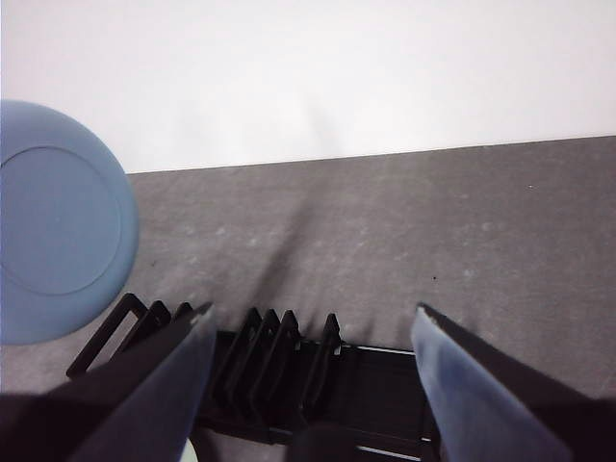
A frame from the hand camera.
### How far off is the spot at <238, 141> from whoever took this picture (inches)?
Approximately 34.6 in.

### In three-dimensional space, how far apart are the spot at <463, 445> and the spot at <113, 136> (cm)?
103.4 cm

